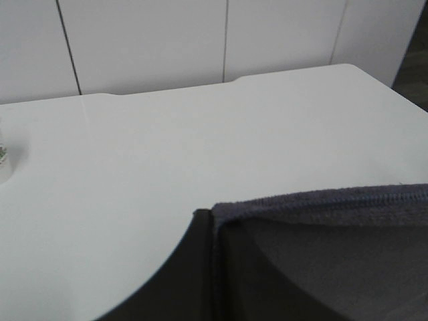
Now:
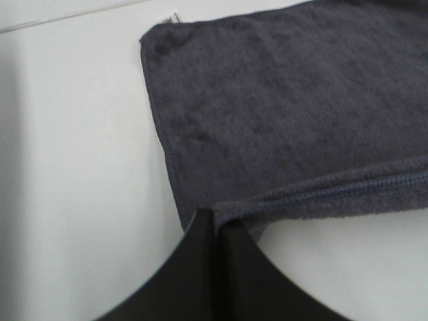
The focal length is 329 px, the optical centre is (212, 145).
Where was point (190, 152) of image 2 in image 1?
out of view
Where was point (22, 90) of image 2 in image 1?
out of view
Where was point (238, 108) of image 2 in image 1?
out of view
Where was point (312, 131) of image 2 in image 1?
out of view
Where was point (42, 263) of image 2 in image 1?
out of view
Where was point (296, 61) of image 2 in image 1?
out of view
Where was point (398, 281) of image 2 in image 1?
out of view
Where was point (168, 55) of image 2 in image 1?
out of view
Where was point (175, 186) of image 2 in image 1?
out of view
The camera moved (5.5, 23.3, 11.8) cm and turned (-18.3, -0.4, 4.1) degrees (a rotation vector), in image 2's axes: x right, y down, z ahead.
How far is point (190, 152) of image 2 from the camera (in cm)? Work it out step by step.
In image 1: out of view, so can't triangulate
Estimated depth ≈ 25.7 cm
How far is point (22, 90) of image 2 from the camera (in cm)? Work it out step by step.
In image 1: out of view, so can't triangulate
Estimated depth ≈ 29.9 cm
